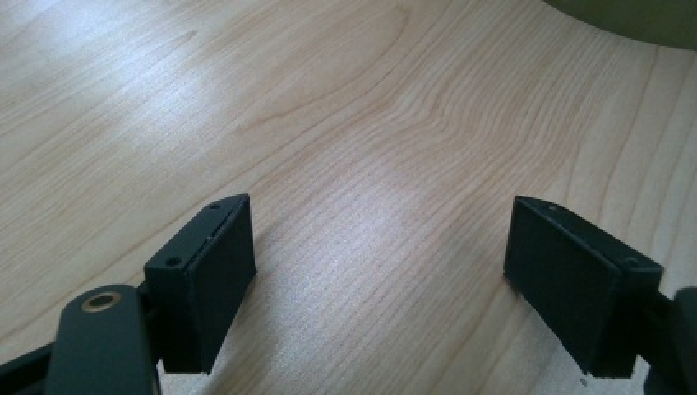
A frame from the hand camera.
what depth is pixel (421, 132) at
[centimetres]
=> 12.9cm.
Range to pixel (554, 244)? [centimetres]
=> 7.5cm.
Estimate the real-world distance between pixel (554, 244) and pixel (193, 206). [centimetres]
=> 10.2cm.
Taking depth into account, what's the distance between pixel (411, 269) and pixel (170, 167)? [centimetres]
=> 8.8cm.
Please give distance of pixel (421, 132) from pixel (503, 241). [centimetres]
=> 4.7cm.
